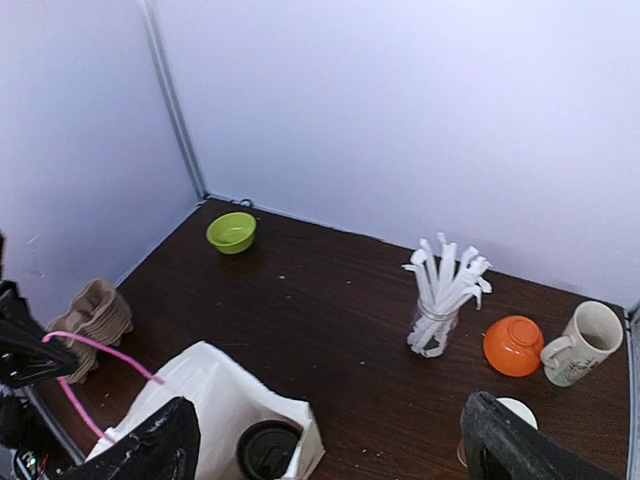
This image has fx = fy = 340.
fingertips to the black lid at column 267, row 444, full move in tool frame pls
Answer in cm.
Move the gripper 6.8 cm to the left, 26.7 cm down and 15.4 cm forward.
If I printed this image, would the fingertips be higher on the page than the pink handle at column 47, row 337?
No.
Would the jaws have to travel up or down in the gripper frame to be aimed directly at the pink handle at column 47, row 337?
It's down in the gripper's frame.
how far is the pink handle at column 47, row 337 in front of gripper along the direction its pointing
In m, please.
Approximately 0.090 m.
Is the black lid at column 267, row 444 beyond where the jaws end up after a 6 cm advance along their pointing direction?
Yes.
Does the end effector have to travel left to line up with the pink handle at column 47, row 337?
Yes.
